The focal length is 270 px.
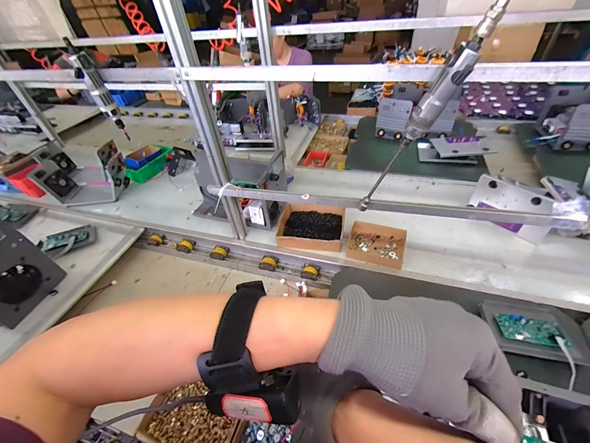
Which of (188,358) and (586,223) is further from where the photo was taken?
(586,223)

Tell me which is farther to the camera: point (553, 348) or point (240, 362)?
point (553, 348)

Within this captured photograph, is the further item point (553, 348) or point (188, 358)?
point (553, 348)

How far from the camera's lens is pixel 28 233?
1.05 meters

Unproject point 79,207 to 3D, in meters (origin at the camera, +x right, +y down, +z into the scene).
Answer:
(-0.908, -0.059, 1.138)

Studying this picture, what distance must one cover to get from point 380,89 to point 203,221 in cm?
130.9

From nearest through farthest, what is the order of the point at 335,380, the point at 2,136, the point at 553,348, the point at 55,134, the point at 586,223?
the point at 335,380 < the point at 586,223 < the point at 553,348 < the point at 2,136 < the point at 55,134

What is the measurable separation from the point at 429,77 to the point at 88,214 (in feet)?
4.25

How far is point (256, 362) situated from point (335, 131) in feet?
5.41

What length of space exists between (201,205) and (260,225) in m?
0.30

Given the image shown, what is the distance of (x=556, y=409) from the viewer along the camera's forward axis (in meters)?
0.43

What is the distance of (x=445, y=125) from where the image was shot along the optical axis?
128.8cm

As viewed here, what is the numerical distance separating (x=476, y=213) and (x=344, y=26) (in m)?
0.71

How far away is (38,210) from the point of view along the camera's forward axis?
1.12m

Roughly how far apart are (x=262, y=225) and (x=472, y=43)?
0.77m

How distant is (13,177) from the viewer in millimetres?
1125

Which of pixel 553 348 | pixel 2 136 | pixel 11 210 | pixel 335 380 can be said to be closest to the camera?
pixel 335 380

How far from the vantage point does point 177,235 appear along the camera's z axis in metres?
1.05

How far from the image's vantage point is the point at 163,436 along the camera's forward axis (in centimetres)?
60.9

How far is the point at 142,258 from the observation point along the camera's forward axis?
102.2 cm

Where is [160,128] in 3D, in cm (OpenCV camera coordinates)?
(-93.4, -64.7, 187.5)

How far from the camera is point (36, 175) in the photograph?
1.03 m

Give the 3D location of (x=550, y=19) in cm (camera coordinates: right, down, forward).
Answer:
(69.8, -55.3, 73.9)
